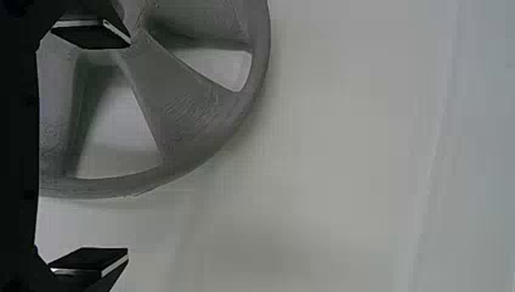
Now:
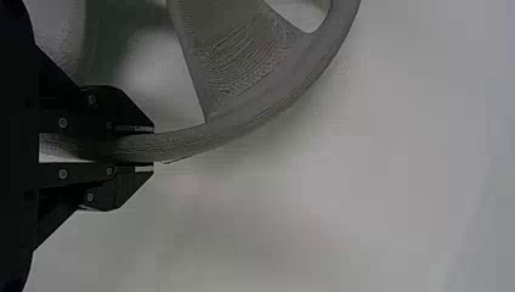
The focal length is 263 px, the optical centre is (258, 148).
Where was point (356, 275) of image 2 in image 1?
[333, 271]
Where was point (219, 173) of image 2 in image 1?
[201, 206]
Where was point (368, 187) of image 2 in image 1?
[329, 196]
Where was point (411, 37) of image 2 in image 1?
[342, 66]
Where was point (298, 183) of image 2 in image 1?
[268, 202]
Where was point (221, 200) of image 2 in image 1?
[206, 227]
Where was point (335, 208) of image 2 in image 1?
[304, 218]
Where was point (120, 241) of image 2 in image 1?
[129, 275]
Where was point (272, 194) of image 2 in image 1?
[248, 215]
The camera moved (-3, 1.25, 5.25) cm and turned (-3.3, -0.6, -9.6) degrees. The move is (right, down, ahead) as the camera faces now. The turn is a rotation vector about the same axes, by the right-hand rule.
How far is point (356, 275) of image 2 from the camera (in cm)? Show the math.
In image 1: (333, 271)
Lens distortion: small
Corrected for the turn = (333, 271) rotated by (3.3, 0.6, 9.6) degrees = (314, 264)
Shift in x = 314 − 356 = -42 px
Pixels from centre = 314 − 258 = 56 px
Depth = (focal length × move right − pixels from centre × move ahead) ÷ shift = (263 × (-3) − 56 × 5.25) ÷ (-42) = (-789 − 294) ÷ (-42) = -1083 ÷ (-42) = 25.8 cm
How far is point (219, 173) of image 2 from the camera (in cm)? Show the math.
In image 1: (201, 206)
Lens distortion: small
Corrected for the turn = (201, 206) rotated by (3.3, 0.6, 9.6) degrees = (197, 180)
Shift in x = 197 − 219 = -22 px
Pixels from centre = 197 − 258 = -61 px
Depth = (focal length × move right − pixels from centre × move ahead) ÷ shift = (263 × (-3) − (-61) × 5.25) ÷ (-22) = (-789 − (-320.25)) ÷ (-22) = -468.75 ÷ (-22) = 21.3 cm
